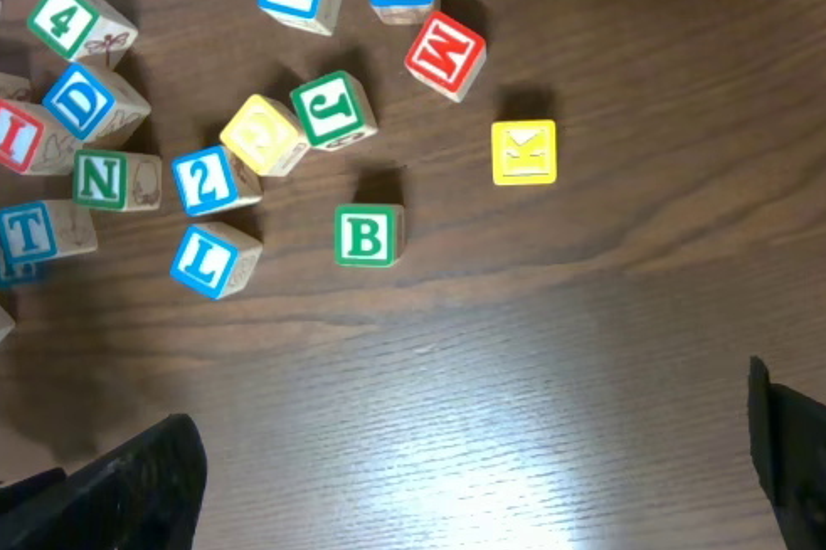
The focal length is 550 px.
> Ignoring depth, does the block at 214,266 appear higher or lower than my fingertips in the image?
Higher
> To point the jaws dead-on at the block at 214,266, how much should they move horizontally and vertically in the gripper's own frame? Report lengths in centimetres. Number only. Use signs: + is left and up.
(12.9, -5.5)
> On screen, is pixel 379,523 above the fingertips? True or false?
False
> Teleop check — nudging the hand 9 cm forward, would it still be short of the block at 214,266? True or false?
True
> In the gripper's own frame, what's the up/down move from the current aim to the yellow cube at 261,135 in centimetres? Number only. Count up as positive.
0.9
